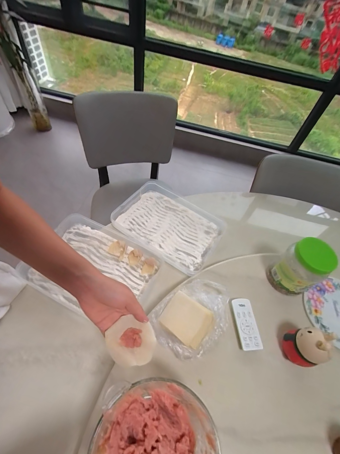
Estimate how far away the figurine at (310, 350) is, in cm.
45.3
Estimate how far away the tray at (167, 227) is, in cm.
69.2
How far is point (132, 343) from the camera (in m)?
0.34
